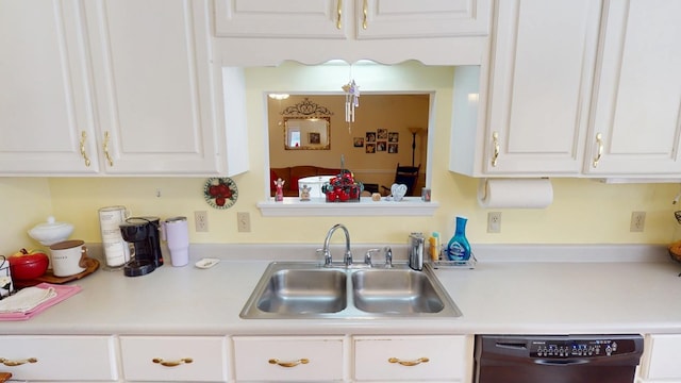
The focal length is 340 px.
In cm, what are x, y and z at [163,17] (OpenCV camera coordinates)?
(-69, -67, 131)

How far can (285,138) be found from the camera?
5.91m

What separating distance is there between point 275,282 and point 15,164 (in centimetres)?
120

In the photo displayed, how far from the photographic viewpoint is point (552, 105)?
4.42 feet

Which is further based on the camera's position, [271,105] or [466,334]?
[271,105]

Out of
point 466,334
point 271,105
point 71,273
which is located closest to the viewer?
point 466,334

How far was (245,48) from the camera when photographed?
4.38 feet

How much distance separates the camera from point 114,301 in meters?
1.35

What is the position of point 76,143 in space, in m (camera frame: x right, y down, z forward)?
(-1.09, -0.20, 1.40)

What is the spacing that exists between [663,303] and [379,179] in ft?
15.5

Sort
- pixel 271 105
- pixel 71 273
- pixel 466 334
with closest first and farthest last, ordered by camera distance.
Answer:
1. pixel 466 334
2. pixel 71 273
3. pixel 271 105

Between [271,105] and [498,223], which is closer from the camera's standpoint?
[498,223]

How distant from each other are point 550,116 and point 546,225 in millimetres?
695

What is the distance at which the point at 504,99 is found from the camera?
4.42 ft

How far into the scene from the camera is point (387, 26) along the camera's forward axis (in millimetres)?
1302

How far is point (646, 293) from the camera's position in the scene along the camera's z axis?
143 centimetres

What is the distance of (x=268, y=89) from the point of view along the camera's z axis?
1691 millimetres

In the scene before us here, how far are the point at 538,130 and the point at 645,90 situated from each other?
0.43 metres

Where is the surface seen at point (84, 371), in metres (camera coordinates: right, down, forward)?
(-0.93, 0.66, 1.23)

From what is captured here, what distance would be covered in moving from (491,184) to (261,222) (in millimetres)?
1160

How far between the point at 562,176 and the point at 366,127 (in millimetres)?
4707

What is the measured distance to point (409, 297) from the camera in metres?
1.68

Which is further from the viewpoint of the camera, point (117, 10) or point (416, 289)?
point (416, 289)
